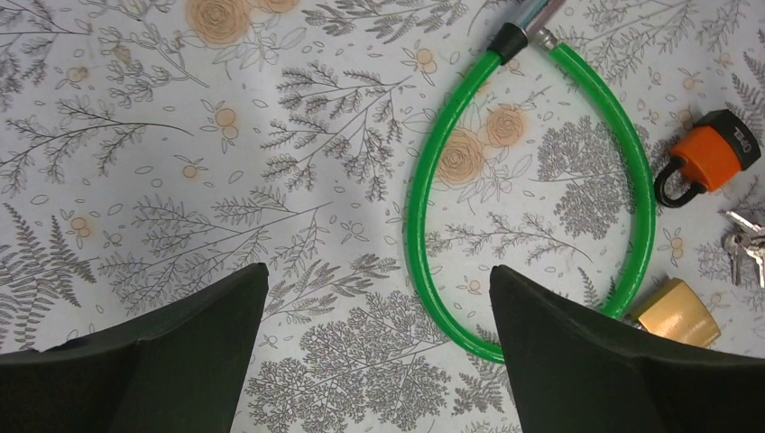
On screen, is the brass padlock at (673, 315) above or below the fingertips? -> The brass padlock at (673, 315) appears below the fingertips in the picture.
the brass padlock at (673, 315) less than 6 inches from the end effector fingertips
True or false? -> False.
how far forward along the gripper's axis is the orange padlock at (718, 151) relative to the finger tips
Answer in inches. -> About 5.1 inches along the axis.
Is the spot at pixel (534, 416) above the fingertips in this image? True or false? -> False.
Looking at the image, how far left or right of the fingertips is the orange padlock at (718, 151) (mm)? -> 236 millimetres to the right.
